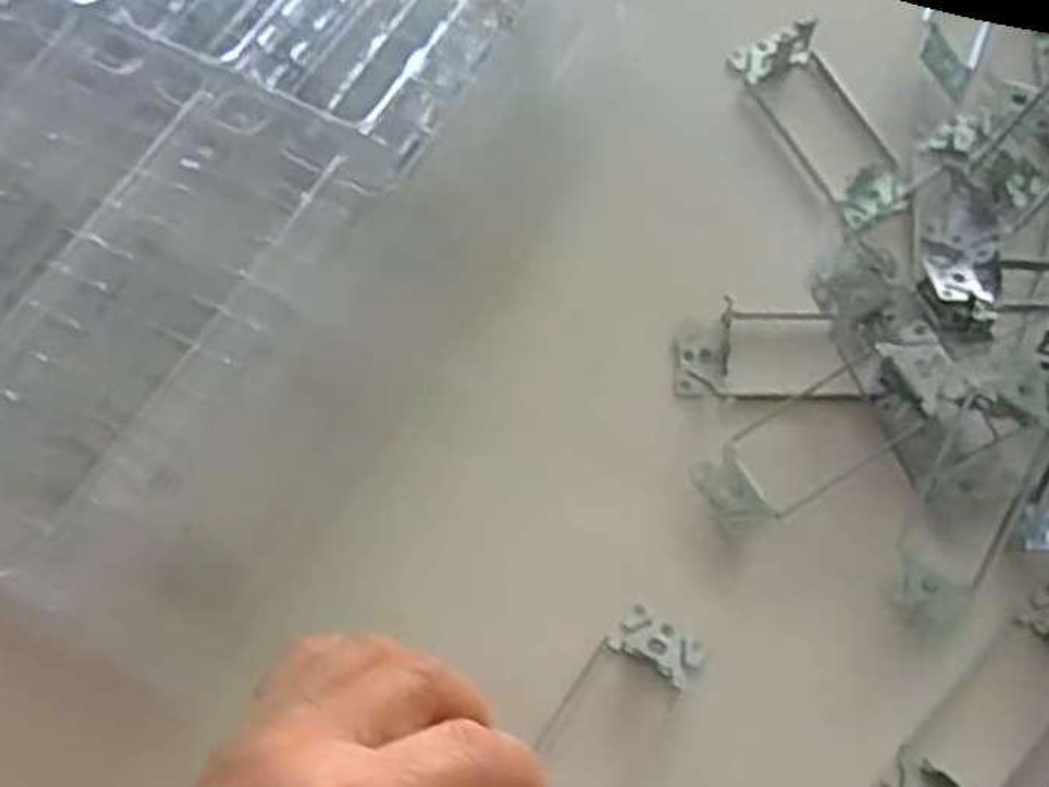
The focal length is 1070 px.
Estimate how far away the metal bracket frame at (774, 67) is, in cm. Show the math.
Edge pixels: (731, 53), (845, 206)
True span ≈ 8.2 cm
Span in the image = √((845 - 731)² + (206 - 53)²) = 191 px
Distance from the camera = focal length · true span / span in the image = 1070 · 8.2 / 191 = 45.9 cm
